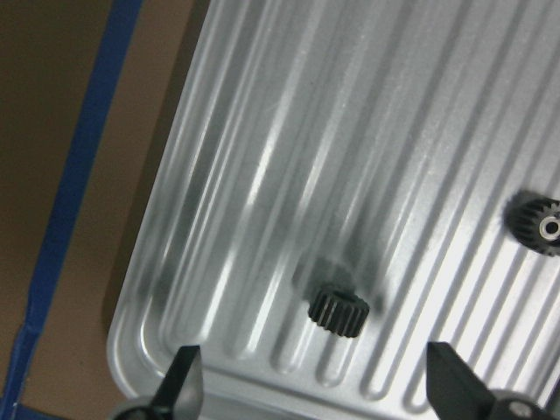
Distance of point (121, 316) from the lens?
The z-distance from the camera to point (121, 316) is 15.9 centimetres.
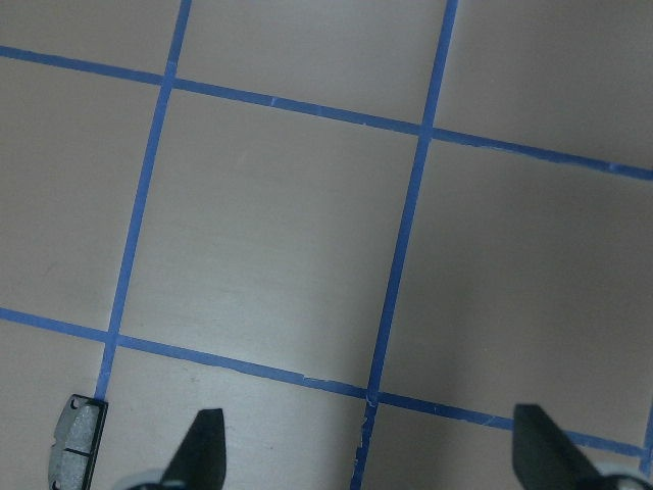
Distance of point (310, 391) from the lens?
The z-distance from the camera to point (310, 391) is 42.1 centimetres.
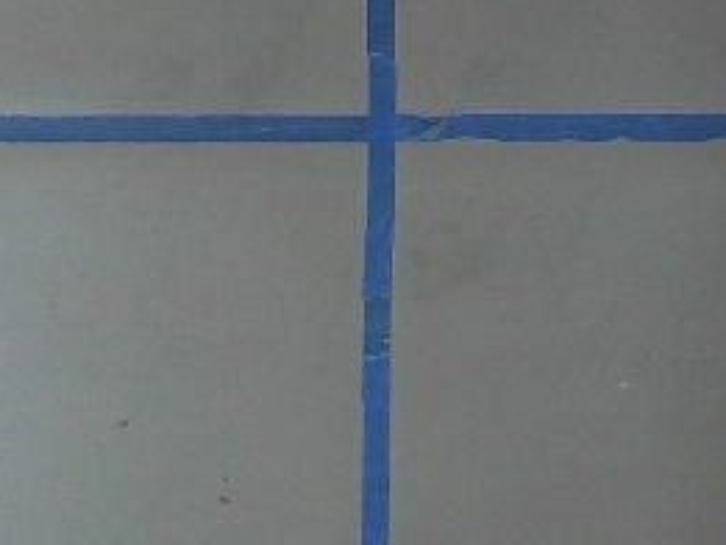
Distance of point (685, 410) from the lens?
The z-distance from the camera to point (685, 410) is 50.5 centimetres.
